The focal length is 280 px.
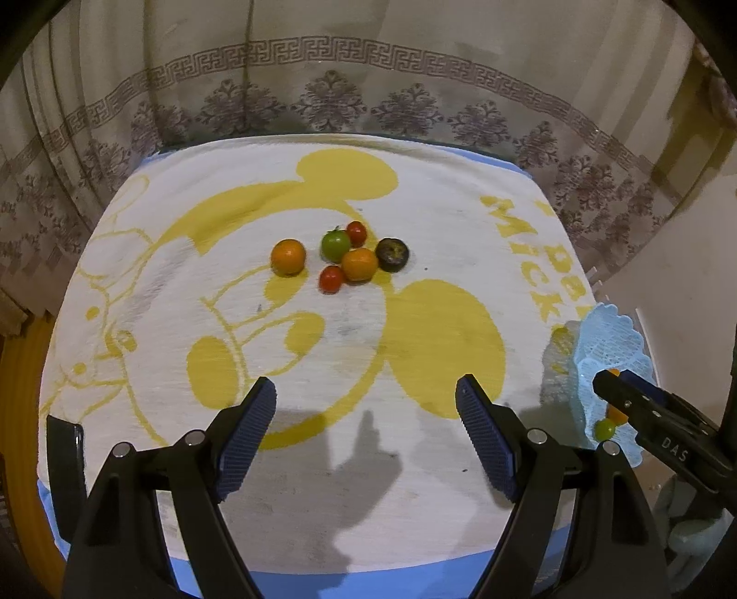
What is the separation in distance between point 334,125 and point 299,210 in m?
0.272

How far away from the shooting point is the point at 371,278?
0.312 metres

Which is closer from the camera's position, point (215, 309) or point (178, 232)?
point (215, 309)

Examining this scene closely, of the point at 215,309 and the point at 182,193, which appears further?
the point at 182,193

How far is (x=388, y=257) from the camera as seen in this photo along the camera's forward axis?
306 millimetres

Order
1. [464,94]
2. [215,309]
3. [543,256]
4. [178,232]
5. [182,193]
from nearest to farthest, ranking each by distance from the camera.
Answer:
[215,309], [178,232], [182,193], [543,256], [464,94]

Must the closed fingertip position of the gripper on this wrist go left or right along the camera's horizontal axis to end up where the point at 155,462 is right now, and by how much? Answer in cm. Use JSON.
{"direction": "left", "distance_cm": 6.4}

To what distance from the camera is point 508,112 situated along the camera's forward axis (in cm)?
42.2

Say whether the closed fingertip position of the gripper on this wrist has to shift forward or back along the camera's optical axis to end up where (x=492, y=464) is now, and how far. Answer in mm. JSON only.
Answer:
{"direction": "back", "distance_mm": 55}

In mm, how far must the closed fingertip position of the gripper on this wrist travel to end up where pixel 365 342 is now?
147

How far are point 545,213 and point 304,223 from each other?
40.7 centimetres

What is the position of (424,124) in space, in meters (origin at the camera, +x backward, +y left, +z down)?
(-0.476, -0.117, -0.357)

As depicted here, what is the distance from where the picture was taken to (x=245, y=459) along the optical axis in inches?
3.12

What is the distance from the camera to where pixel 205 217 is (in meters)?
0.312

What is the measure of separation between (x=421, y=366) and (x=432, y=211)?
21.9 centimetres

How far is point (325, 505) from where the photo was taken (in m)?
0.198

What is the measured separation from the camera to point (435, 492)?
214 mm

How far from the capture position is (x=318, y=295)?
0.966 ft

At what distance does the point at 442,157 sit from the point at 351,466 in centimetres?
46.7

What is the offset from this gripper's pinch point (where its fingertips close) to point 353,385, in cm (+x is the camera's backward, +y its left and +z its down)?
(-12.4, 1.1, 4.2)

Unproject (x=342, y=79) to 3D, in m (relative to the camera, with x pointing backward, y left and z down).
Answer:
(-0.386, 0.041, -0.396)

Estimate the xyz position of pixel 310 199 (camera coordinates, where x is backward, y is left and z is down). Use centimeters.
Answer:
(-35.4, 7.3, -13.8)

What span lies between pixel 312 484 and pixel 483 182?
1.577 feet

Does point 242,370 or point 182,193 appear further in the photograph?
point 182,193

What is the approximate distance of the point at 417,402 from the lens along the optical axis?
0.834ft

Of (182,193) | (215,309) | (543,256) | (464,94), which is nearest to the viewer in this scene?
(215,309)

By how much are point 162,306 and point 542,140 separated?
770mm
